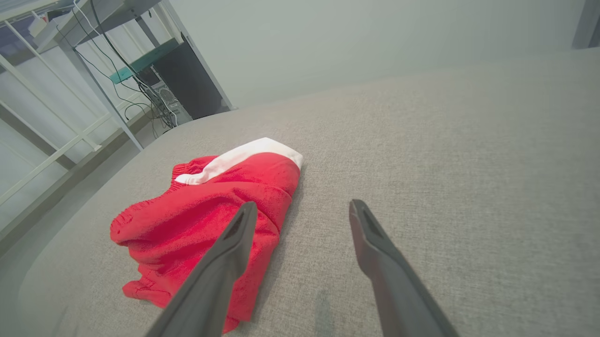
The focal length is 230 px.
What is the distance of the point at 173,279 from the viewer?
0.585 ft

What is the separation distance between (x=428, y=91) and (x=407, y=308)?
0.283 m

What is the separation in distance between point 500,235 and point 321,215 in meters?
0.118

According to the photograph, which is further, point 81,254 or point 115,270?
point 81,254

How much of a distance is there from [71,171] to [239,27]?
173.7cm

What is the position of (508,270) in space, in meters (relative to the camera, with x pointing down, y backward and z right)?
(0.046, -0.123, 0.115)

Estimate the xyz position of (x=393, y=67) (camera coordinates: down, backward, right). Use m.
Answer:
(-0.309, -0.590, 0.242)

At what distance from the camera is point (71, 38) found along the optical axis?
0.975 metres

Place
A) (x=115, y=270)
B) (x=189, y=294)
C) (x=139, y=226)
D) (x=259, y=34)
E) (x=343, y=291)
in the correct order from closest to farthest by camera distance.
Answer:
(x=189, y=294) < (x=343, y=291) < (x=139, y=226) < (x=115, y=270) < (x=259, y=34)

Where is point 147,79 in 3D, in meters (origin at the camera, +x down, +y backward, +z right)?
(-0.571, -1.201, -0.805)

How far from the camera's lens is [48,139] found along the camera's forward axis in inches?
59.23

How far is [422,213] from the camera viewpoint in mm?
163

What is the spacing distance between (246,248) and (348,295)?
92 millimetres

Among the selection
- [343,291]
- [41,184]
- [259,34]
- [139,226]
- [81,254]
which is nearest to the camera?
[343,291]

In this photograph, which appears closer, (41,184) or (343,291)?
(343,291)

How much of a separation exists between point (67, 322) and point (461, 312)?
1.267ft

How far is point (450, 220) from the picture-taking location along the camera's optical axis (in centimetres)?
15.3

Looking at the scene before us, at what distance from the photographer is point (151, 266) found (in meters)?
0.184

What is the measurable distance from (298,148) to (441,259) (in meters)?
0.185

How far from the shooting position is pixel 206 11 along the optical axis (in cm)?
65.4

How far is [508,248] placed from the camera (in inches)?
5.10

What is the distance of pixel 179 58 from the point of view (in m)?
1.343
